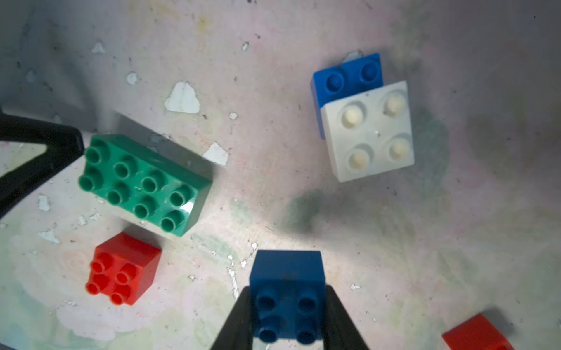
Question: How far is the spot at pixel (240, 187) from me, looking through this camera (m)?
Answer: 0.131 meters

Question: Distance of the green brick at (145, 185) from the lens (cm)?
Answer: 10.9 centimeters

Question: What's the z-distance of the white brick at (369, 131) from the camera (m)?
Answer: 0.081 meters

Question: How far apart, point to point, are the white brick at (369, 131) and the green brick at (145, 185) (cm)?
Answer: 11.7 centimeters

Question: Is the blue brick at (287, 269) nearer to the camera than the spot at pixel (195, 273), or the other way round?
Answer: the blue brick at (287, 269)

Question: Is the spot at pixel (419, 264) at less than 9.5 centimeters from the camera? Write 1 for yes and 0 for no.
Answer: 0

